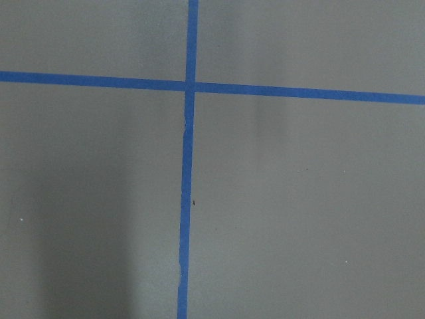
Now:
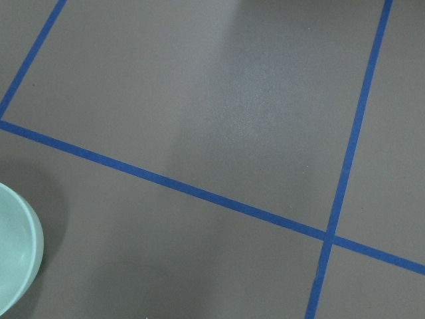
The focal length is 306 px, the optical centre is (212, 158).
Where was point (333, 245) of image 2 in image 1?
[196, 93]
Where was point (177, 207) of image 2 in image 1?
[14, 100]
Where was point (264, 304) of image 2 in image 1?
[139, 170]
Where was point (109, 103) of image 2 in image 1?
out of view
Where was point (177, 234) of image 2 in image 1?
[24, 129]
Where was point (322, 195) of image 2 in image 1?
[173, 43]
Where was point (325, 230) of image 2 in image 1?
[184, 79]
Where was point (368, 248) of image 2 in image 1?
[233, 86]
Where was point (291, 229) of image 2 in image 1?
[148, 88]
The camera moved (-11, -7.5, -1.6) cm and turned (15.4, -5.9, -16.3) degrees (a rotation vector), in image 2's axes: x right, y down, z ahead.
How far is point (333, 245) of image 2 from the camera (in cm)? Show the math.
Match in image 1: (196, 93)
Lens distortion: small
Without the rotation = (196, 93) rotated by (-15.4, 5.9, 16.3) degrees = (234, 178)
Parallax in x = 234 - 333 = -99 px
Pixels from centre = 234 - 212 = 22 px
Depth = (focal length * move right - pixels from centre * move ahead) / parallax = (306 * (-11) - 22 * (-1.6)) / (-99) = (-3366 - (-35.2)) / (-99) = -3330.8 / (-99) = 33.6 cm
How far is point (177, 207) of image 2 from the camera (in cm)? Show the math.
Match in image 1: (14, 100)
Lens distortion: small
Without the rotation = (14, 100) rotated by (-15.4, 5.9, 16.3) degrees = (72, 139)
Parallax in x = 72 - 177 = -105 px
Pixels from centre = 72 - 212 = -140 px
Depth = (focal length * move right - pixels from centre * move ahead) / parallax = (306 * (-11) - (-140) * (-1.6)) / (-105) = (-3366 - 224) / (-105) = -3590 / (-105) = 34.2 cm
